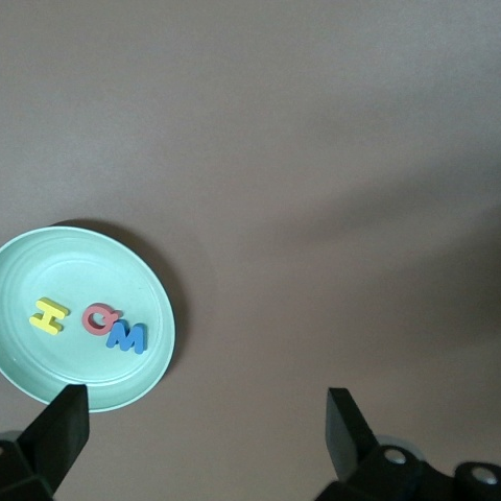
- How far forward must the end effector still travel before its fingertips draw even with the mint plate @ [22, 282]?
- 242 millimetres
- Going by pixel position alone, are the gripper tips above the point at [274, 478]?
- yes
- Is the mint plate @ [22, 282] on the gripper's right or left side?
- left
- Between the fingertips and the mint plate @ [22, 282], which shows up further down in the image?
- the fingertips
